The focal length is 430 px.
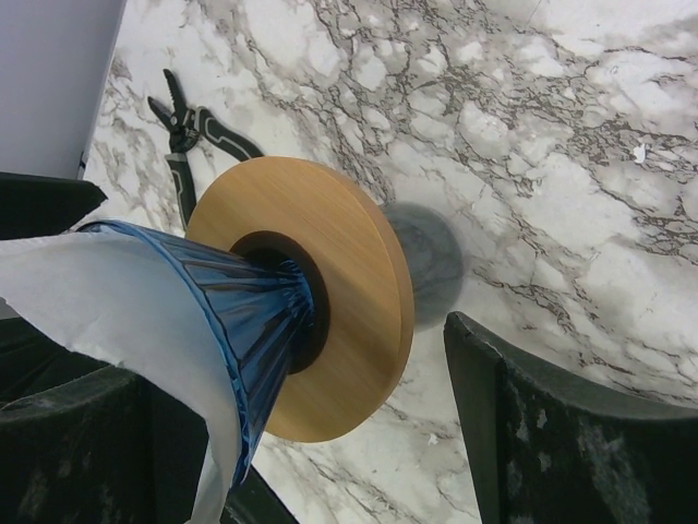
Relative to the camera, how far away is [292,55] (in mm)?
328

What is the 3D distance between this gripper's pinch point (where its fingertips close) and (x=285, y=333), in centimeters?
2.0

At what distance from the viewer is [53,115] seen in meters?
0.501

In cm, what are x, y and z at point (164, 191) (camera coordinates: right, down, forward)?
(-19.2, -7.5, 43.4)

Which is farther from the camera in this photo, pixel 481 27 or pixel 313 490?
pixel 313 490

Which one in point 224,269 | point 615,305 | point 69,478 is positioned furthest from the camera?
point 615,305

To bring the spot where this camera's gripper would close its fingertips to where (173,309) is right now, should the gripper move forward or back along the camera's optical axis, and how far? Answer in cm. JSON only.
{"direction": "back", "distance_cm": 4.3}

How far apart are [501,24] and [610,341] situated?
19.4 cm

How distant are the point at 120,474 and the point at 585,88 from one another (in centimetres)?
26.5

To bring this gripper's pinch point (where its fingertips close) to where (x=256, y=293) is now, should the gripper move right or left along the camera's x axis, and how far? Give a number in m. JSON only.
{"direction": "left", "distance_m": 0.026}

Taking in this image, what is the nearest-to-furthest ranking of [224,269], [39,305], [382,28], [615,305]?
1. [39,305]
2. [224,269]
3. [615,305]
4. [382,28]

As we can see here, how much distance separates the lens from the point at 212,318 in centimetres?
10.4

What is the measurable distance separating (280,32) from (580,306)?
0.955 feet

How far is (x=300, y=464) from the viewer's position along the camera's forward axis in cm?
38.5

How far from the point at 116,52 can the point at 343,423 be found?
0.467 m

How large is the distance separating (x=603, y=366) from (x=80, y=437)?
0.260m

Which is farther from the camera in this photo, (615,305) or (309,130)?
(309,130)

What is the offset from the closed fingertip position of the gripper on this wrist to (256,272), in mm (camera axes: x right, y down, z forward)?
(-29, -17, 8)

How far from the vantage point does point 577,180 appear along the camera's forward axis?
239 mm

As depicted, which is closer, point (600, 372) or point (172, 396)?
point (172, 396)

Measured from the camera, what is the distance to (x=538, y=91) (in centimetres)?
24.3

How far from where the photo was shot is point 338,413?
167mm

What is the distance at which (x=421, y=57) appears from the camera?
27.6cm

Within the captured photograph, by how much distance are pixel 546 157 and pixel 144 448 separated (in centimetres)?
24.2

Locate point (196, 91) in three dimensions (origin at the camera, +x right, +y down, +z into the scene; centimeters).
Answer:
(-14.2, -15.9, 38.8)

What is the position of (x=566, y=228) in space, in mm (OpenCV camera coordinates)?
(123, -21, 245)

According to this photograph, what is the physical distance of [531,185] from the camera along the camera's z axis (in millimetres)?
251
